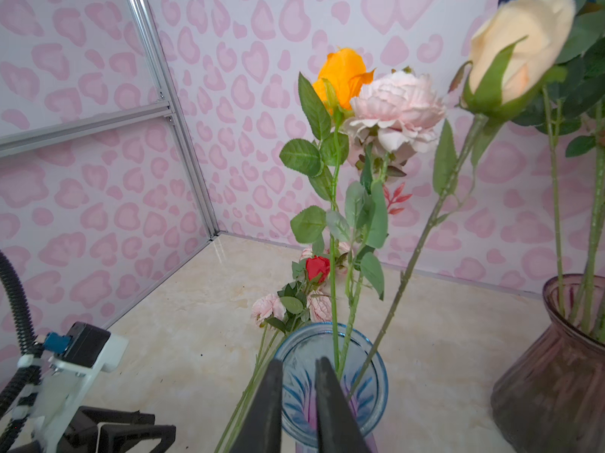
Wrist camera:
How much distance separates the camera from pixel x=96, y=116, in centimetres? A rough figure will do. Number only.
58
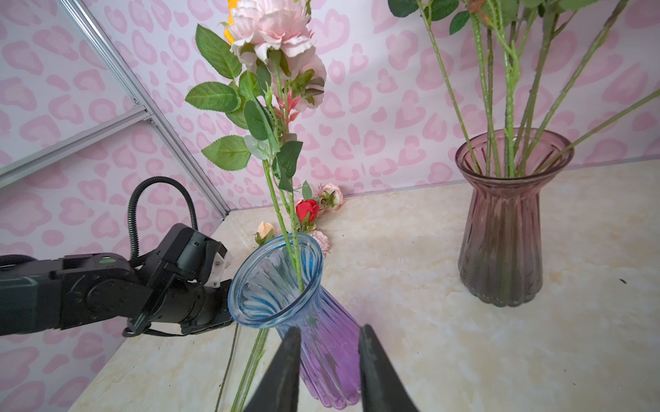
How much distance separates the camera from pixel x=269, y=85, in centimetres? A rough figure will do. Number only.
21
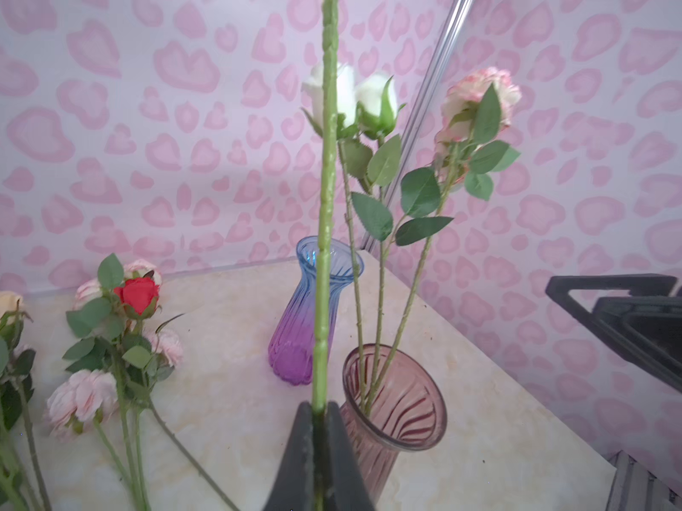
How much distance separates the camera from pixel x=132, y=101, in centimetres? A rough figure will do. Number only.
42
